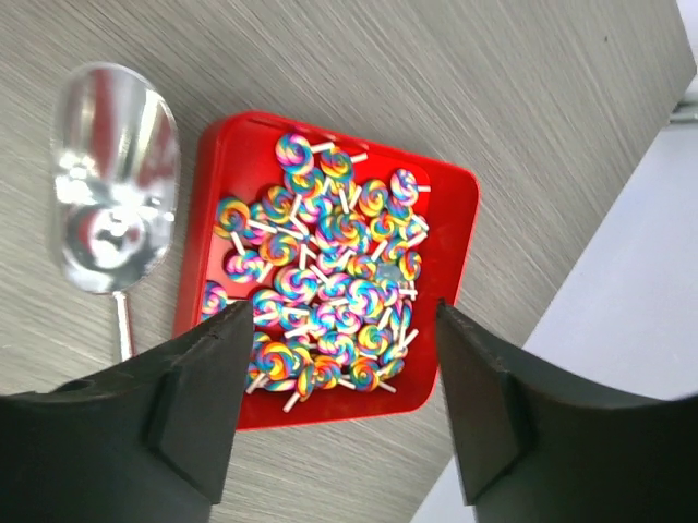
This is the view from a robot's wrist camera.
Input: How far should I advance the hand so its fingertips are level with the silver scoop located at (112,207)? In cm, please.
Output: 7.5 cm
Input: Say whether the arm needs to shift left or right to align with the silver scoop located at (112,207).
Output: Left
